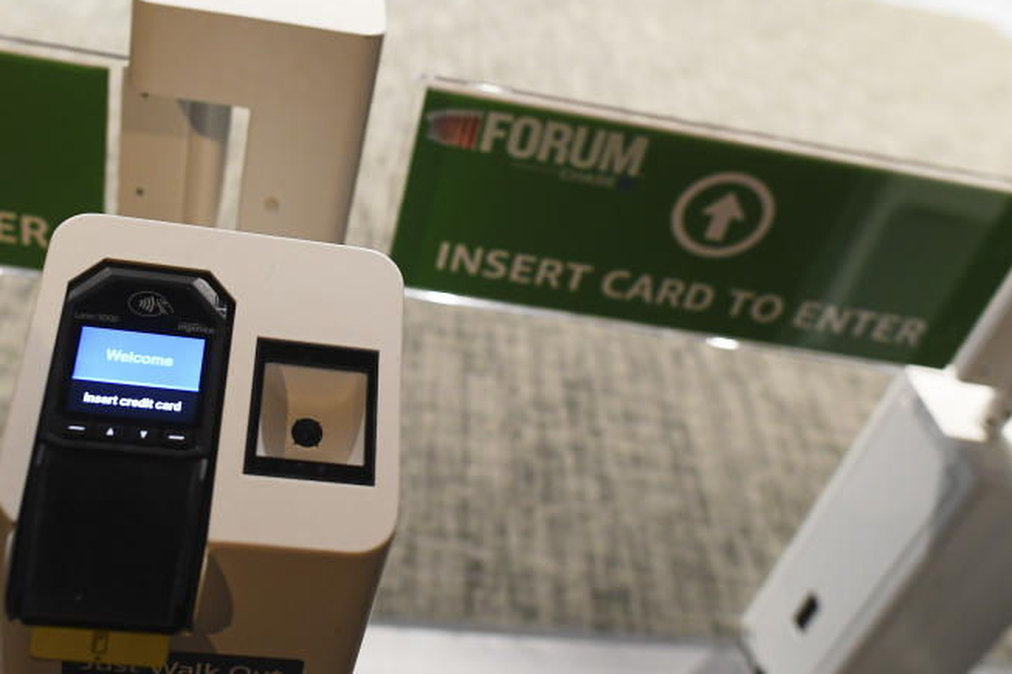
Checking: how far is the card reader terminal at [123, 453] from my camera right now? (in cm) Number only.
69.0
Checking: how far is the spot at [82, 498] from my camera right now? (in cm) Number only.
67.9
Checking: how far is the payment terminal screen at [137, 375] from my camera right now? (in cm) Number only.
70.9
